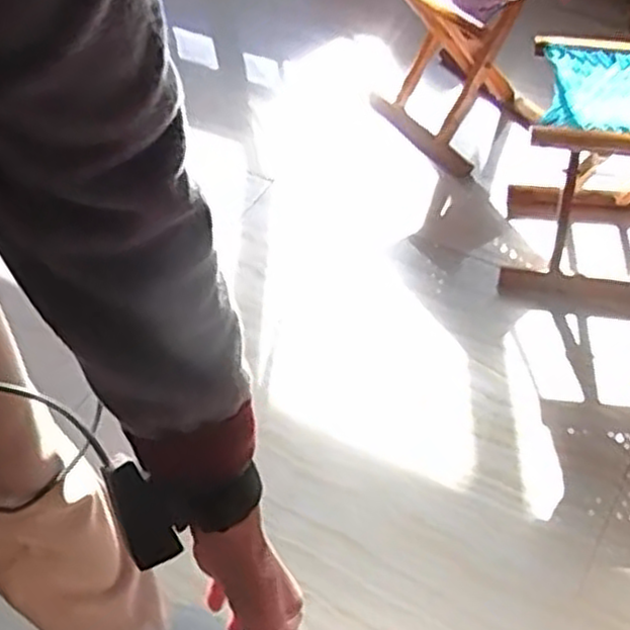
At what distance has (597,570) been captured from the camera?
1040mm

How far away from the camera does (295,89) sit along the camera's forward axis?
1.828 m

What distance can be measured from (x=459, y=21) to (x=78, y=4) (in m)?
1.233

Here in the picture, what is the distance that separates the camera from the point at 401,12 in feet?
5.591

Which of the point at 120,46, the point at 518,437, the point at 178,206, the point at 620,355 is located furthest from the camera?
the point at 620,355

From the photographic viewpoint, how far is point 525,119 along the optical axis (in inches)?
64.78

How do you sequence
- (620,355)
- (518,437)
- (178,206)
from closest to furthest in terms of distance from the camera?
(178,206)
(518,437)
(620,355)

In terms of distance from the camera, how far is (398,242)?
5.049 feet

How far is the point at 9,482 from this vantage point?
637 mm

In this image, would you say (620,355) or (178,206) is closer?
(178,206)

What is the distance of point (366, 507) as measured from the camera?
1.141 meters

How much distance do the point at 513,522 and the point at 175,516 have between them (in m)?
0.733

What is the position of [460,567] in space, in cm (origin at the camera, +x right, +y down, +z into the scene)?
(20.3, 35.3, 104.8)

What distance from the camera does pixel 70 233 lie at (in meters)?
0.357

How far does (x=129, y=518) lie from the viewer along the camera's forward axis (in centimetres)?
48.7

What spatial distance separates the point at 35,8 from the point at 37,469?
463mm

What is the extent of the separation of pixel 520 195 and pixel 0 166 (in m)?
1.223

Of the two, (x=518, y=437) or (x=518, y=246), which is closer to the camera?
(x=518, y=437)

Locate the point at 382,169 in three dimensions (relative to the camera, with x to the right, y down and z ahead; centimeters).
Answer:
(14.5, -30.3, 166.2)

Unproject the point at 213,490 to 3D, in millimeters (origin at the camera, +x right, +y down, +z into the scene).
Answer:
(-61, 107, 465)

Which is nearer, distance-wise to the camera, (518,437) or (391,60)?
(518,437)

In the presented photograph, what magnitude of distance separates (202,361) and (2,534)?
1.307 feet

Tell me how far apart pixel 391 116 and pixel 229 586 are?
1.345m
